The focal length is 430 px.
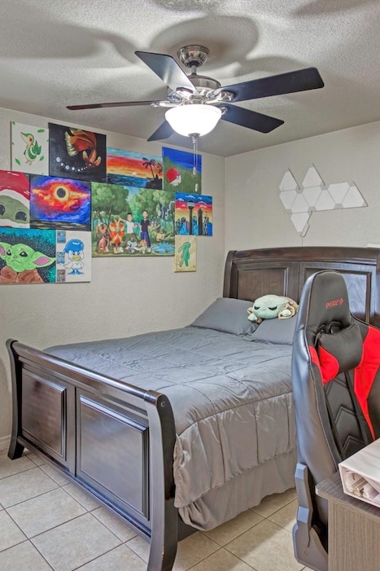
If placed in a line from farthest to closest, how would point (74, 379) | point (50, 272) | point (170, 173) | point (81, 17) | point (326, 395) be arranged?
point (170, 173) > point (50, 272) > point (74, 379) > point (81, 17) > point (326, 395)

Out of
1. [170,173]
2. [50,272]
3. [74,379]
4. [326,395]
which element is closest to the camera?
[326,395]

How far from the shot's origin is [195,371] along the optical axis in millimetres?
2607

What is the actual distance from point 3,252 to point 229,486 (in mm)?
2223

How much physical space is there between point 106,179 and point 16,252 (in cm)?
103

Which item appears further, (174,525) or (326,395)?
(174,525)

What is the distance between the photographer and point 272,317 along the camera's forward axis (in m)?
3.80

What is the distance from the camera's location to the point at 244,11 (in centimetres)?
191

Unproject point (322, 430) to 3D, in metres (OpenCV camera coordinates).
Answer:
(0.40, 0.43, 1.32)

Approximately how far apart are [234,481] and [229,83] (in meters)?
2.34

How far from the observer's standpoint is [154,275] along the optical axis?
413 cm

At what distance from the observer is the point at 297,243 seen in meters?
4.15

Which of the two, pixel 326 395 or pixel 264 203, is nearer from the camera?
pixel 326 395

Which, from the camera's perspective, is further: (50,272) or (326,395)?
(50,272)

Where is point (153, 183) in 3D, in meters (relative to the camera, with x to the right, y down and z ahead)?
(-0.35, -0.98, 4.06)

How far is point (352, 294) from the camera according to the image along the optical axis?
366 cm

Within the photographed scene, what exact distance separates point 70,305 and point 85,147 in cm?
135

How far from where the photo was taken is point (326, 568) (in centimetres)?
139

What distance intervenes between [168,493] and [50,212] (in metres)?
2.33

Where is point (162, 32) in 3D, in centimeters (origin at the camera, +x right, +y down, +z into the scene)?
(-14, -126, 208)

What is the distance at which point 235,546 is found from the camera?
2206 mm

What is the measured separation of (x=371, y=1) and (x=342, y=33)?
27 cm

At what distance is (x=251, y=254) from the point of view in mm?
4446
